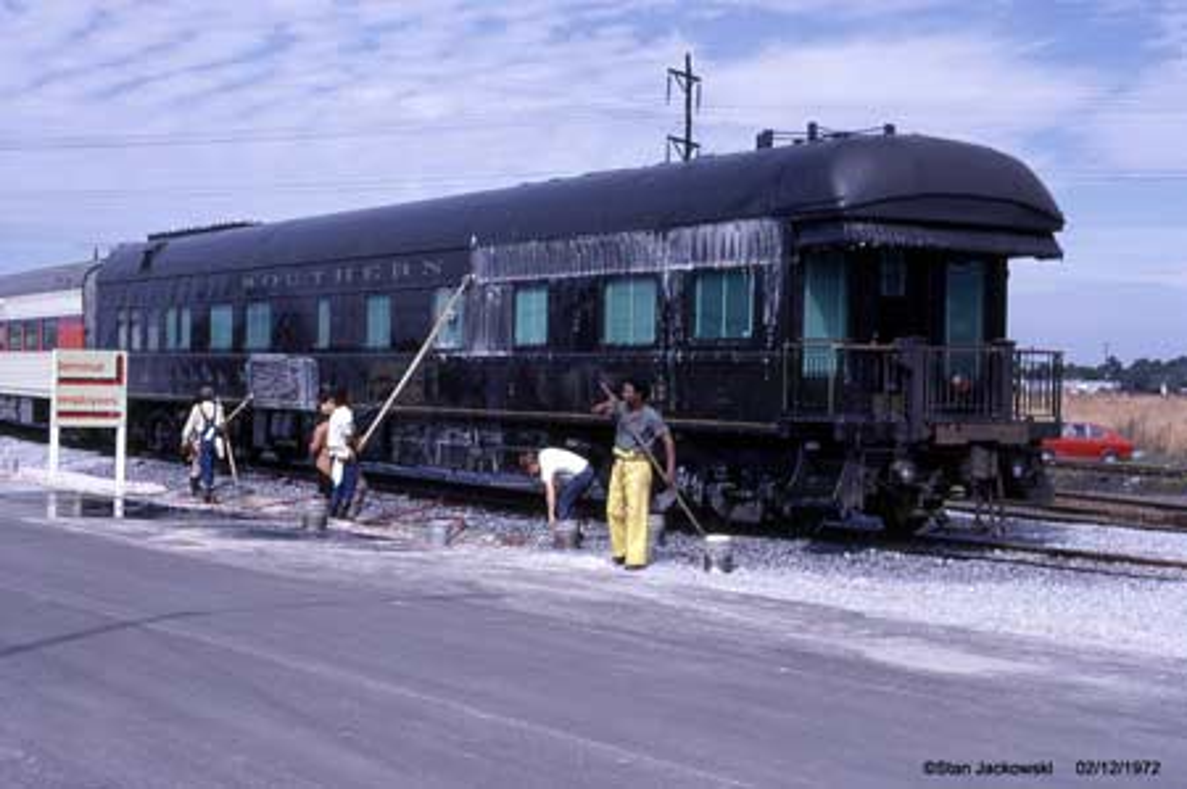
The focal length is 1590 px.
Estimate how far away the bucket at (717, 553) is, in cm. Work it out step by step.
Edges: (720, 534), (720, 572)
Real size ≈ 32.0 cm
Size in pixels = 572 - 534 = 38 px
Distance from the camera = focal length * real size / size in pixels = 1590 * 32.0 / 38 = 1338.9 cm
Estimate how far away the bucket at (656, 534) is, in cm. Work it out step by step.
Edges: (656, 513), (656, 550)
Real size ≈ 35.6 cm
Size in pixels = 550 - 513 = 37 px
Distance from the camera = focal length * real size / size in pixels = 1590 * 35.6 / 37 = 1529.8 cm
